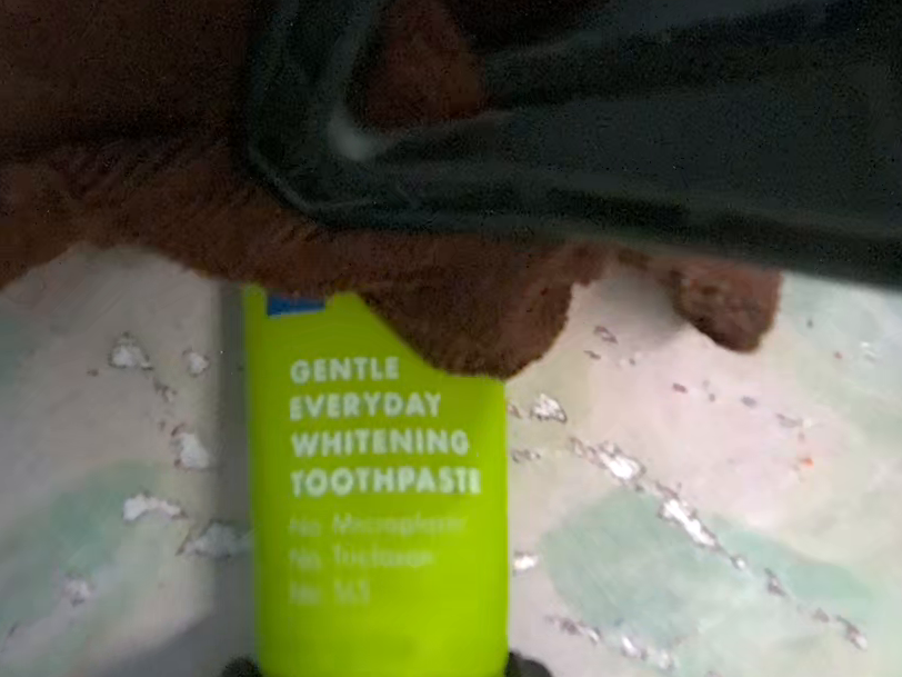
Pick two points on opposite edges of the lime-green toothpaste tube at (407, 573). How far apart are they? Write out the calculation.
Actual span ≈ 3.0 cm
Endpoints: (256, 578), (508, 571)
Apparent span = √((508 - 256)² + (578 - 571)²) = 252 px
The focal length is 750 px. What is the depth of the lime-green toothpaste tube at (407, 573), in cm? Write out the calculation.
Distance from the camera = focal length × actual span / apparent span = 750 × 3.0 / 252 = 8.9 cm
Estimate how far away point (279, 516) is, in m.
0.09
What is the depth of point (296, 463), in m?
0.09
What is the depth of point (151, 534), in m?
0.10
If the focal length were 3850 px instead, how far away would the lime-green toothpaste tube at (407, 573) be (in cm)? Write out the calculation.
Distance from the camera = focal length × actual span / apparent span = 3850 × 3.0 / 252 = 45.8 cm
